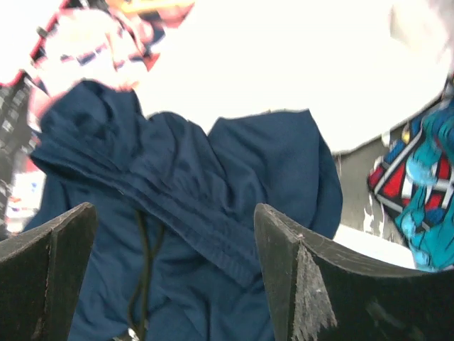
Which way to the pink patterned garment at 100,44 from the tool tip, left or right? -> left
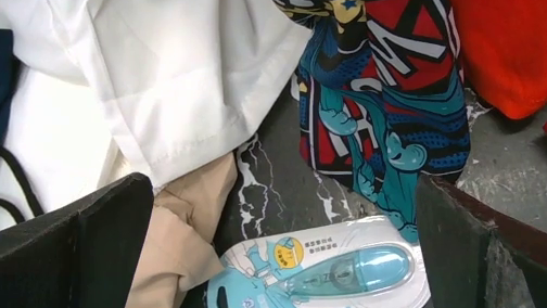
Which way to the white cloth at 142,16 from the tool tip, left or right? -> left
